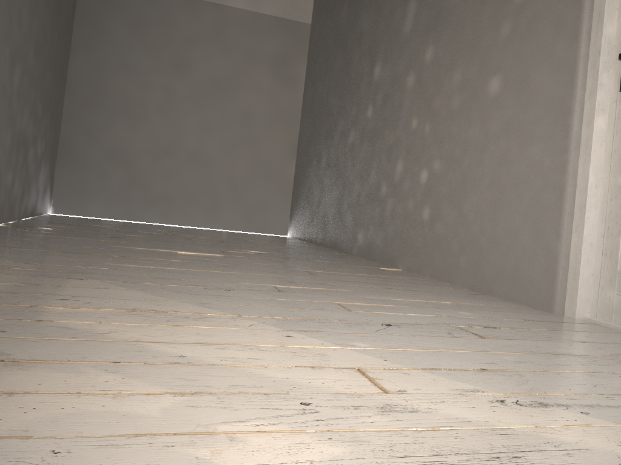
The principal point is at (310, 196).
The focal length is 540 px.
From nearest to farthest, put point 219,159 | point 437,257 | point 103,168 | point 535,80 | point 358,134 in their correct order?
point 535,80 → point 437,257 → point 358,134 → point 103,168 → point 219,159

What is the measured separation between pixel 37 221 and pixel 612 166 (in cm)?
404

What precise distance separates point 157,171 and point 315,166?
180 centimetres

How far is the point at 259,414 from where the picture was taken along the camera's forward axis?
0.83 metres

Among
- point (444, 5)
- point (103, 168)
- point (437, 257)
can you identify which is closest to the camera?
point (437, 257)

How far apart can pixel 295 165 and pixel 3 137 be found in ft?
11.5

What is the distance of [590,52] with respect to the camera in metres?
2.33

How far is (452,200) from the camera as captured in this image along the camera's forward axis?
10.3 feet

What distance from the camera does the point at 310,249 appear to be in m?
4.67

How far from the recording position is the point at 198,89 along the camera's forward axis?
619 centimetres

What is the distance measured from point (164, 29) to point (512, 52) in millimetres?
4415

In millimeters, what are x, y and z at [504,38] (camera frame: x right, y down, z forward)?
(1032, -838, 2850)

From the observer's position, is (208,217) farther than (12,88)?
Yes

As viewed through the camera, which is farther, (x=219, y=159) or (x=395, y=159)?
(x=219, y=159)

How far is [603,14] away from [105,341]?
2309 mm

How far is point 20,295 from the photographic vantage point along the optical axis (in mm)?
1497

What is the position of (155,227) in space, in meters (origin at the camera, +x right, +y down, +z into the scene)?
(-1.51, 0.31, 5.24)

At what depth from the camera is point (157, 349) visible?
3.68 feet

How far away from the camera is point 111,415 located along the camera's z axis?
2.53ft

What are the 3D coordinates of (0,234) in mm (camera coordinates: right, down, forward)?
(-1783, 220, 3085)

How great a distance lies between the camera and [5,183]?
370cm

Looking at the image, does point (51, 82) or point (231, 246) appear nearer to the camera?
point (231, 246)

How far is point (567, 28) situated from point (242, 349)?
2.10m
